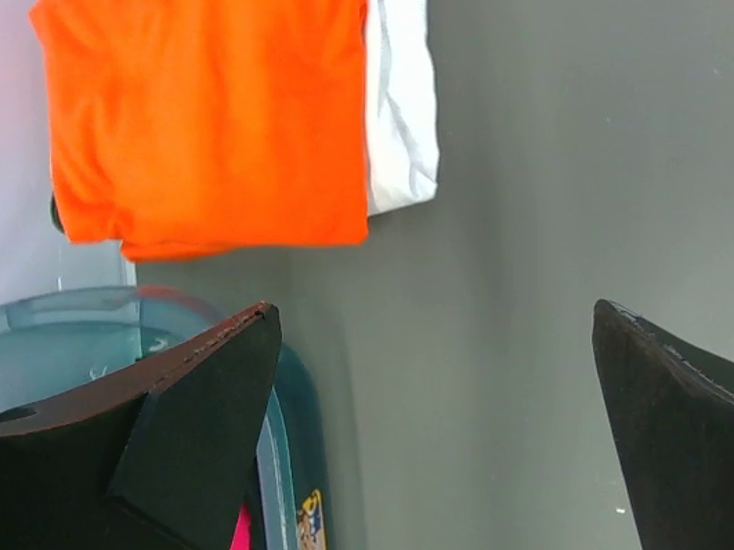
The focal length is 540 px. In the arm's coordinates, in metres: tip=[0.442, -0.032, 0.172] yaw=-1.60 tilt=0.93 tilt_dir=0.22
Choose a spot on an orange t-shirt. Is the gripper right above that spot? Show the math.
Orange t-shirt: pixel (209, 79)
Where the gripper would land: (524, 285)
Gap right in the picture ≈ -0.154 m
Gap up in the picture ≈ 0.111 m
Picture right, in the arm's axes = (cos(yaw), sin(yaw)) = (cos(-1.60), sin(-1.60)) = (-0.029, -1.000)
Picture up, in the arm's axes = (-sin(yaw), cos(yaw)) = (1.000, -0.029)
Move = gap right × picture right + gap up × picture up = -0.154 × (-0.029, -1.000) + 0.111 × (1.000, -0.029) = (0.115, 0.151) m
Target = tip + move = (0.442, -0.032) + (0.115, 0.151) = (0.557, 0.119) m
Length of the move = √(0.115² + 0.151²) = 0.190 m
Lined up (within 0.02 m)? 0.190 ≥ 0.02, so no
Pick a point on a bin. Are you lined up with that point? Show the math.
Bin: pixel (62, 321)
Where the gripper would land: (524, 285)
Gap right in the picture ≈ -0.242 m
Gap up in the picture ≈ -0.018 m
Picture right, in the arm's axes = (cos(yaw), sin(yaw)) = (cos(-1.60), sin(-1.60)) = (-0.029, -1.000)
Picture up, in the arm's axes = (-sin(yaw), cos(yaw)) = (1.000, -0.029)
Move = gap right × picture right + gap up × picture up = -0.242 × (-0.029, -1.000) + (-0.018) × (1.000, -0.029) = (-0.011, 0.243) m
Target = tip + move = (0.442, -0.032) + (-0.011, 0.243) = (0.431, 0.211) m
Length of the move = √((-0.011)² + 0.243²) = 0.243 m
Lined up (within 0.02 m)? 0.243 ≥ 0.02, so no
